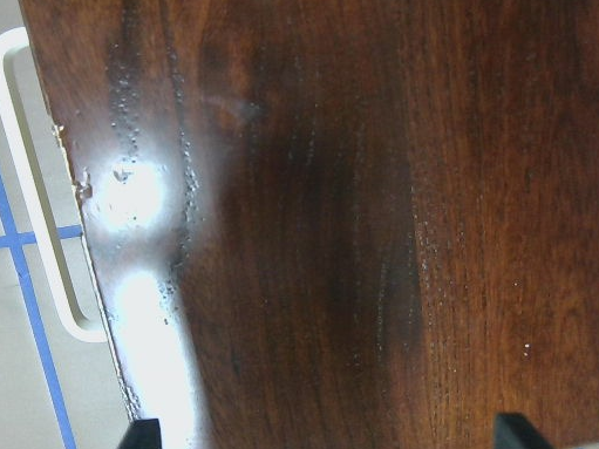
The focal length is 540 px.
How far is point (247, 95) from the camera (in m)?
0.228
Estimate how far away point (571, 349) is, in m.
0.268
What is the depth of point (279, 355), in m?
0.261
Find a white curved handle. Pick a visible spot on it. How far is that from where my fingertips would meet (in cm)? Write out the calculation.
Where the fingertips would meet: at (323, 428), depth ≈ 16.0 cm
White curved handle: at (86, 330), depth ≈ 30.1 cm
Ahead = object depth − fingertip depth = 30.1 − 16.0 = 14.1 cm
Right of the fingertips ≈ -12.0 cm
Down from the fingertips ≈ -0.4 cm
Distance = √(ahead² + right² + down²) = √(14.1² + (-12.0)² + (-0.4)²) = 18.5 cm
